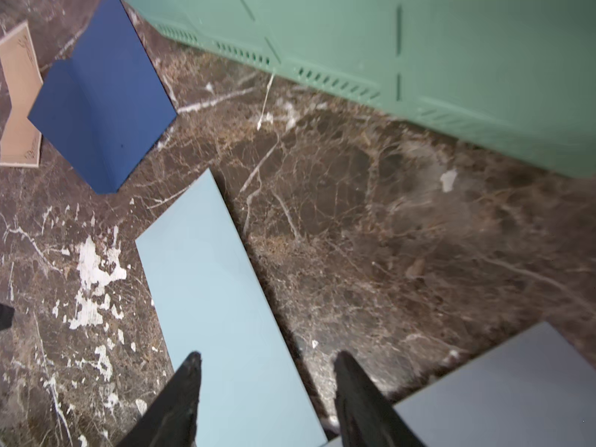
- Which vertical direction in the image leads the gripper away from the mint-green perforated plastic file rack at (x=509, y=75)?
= down
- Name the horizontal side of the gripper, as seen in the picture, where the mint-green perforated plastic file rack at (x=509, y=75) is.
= right
